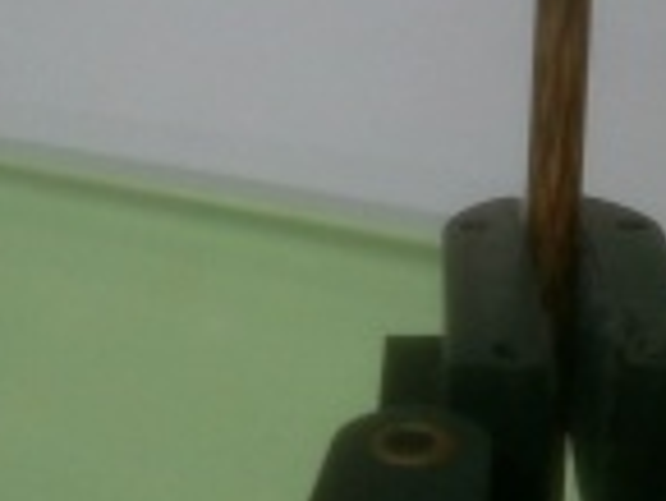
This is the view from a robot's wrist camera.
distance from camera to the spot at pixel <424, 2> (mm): 304
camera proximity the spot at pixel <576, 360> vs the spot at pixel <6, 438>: spot at pixel <576, 360>
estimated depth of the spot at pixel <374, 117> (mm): 302
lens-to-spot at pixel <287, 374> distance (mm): 292
